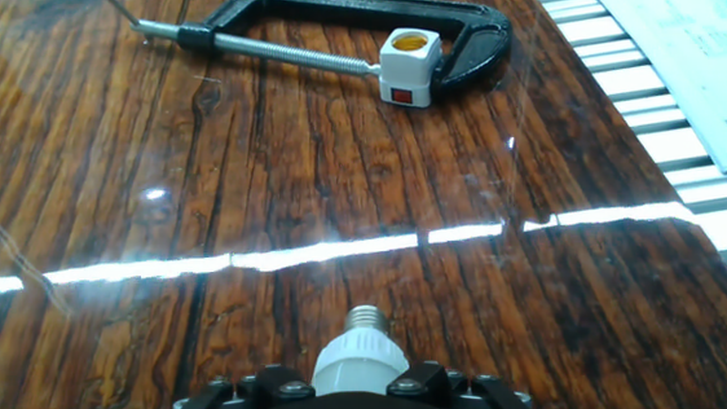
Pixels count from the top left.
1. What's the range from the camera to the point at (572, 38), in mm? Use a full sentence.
Along the camera's viewing axis, the point at (572, 38) is 520 mm out.
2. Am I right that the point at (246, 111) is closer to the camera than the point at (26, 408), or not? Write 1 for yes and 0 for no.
0
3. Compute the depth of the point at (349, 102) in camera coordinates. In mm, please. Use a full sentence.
From the lens, the point at (349, 102) is about 492 mm away.
